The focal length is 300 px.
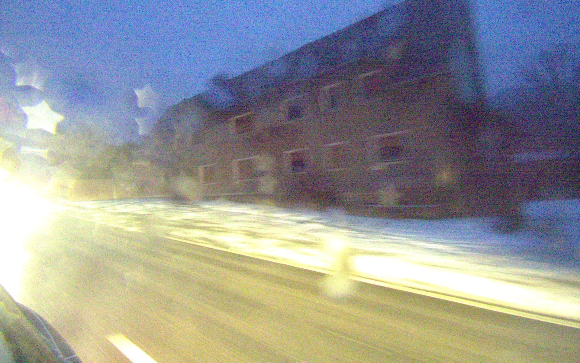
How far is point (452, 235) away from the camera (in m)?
7.78

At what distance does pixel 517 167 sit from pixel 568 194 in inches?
206

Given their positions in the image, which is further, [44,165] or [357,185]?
[44,165]

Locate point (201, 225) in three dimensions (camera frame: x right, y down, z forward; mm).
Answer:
(-2931, 1538, 10567)

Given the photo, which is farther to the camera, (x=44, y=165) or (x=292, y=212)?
(x=44, y=165)

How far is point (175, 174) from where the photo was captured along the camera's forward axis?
25378 millimetres

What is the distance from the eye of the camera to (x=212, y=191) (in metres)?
22.0

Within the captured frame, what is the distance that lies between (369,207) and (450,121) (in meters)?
4.64

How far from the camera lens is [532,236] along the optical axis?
31.6 ft

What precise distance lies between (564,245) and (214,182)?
1918 cm

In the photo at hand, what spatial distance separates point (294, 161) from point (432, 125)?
7423mm

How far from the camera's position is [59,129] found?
73.1 m

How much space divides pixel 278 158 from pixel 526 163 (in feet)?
106

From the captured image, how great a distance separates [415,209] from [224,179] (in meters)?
13.4

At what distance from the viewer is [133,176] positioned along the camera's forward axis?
31.0 meters

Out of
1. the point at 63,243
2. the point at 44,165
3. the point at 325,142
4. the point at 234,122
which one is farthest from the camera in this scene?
the point at 44,165

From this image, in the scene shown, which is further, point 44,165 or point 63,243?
point 44,165

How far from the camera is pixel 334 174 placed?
49.6 ft

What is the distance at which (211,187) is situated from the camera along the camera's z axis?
2208 cm

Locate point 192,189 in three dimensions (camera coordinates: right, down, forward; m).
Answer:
(-7.50, 0.69, 24.28)

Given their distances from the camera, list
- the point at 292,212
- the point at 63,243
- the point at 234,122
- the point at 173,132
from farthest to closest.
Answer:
1. the point at 173,132
2. the point at 234,122
3. the point at 292,212
4. the point at 63,243

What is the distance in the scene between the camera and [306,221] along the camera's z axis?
36.5ft

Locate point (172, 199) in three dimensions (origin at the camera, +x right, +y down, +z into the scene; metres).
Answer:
(-8.70, 1.44, 23.21)
